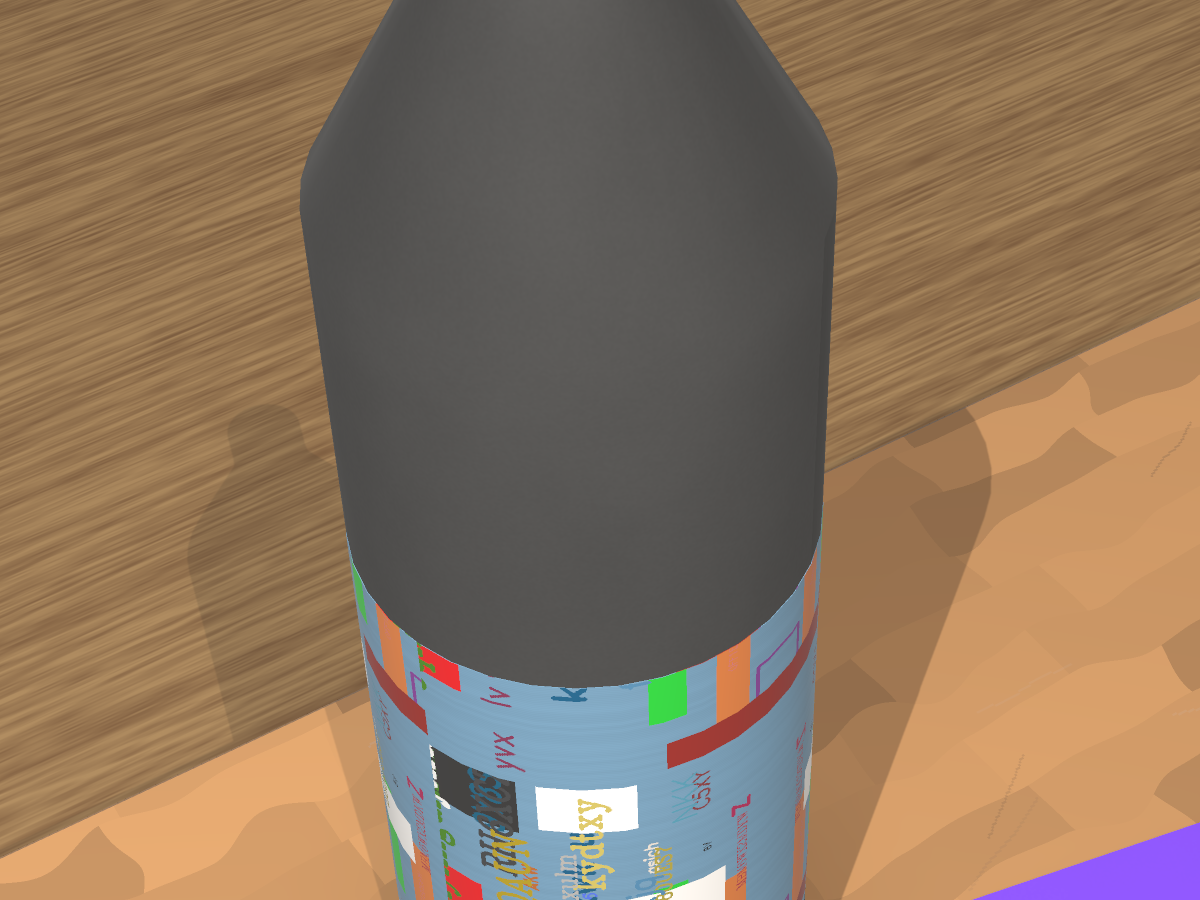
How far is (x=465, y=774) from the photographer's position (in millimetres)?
484

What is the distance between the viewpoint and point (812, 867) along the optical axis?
2.023ft

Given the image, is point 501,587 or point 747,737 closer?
point 501,587

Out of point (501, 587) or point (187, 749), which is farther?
point (187, 749)

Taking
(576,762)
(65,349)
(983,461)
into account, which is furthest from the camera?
(65,349)

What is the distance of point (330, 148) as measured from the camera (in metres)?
0.420

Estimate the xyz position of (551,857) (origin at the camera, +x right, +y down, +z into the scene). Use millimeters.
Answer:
(-9, 76, 493)

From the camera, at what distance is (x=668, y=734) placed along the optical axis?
469 mm

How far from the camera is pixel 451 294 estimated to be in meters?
0.401

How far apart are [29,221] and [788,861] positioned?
57.55 inches

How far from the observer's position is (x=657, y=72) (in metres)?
0.391

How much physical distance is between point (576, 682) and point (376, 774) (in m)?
0.195

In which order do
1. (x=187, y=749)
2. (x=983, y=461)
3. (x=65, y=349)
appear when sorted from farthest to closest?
(x=65, y=349), (x=187, y=749), (x=983, y=461)

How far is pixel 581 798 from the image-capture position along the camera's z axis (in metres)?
0.479

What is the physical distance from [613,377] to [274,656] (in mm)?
1229

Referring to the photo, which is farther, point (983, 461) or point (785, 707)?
point (983, 461)

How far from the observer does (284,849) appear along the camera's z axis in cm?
62.5

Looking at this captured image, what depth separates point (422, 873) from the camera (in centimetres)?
52.4

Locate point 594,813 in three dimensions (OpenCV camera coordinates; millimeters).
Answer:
(-1, 66, 482)

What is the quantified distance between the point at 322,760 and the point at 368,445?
0.222 meters

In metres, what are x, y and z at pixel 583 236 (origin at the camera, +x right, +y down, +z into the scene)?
(-0.002, -0.032, 0.395)

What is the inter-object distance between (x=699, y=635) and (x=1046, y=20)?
5.419 feet

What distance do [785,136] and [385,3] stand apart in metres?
1.697
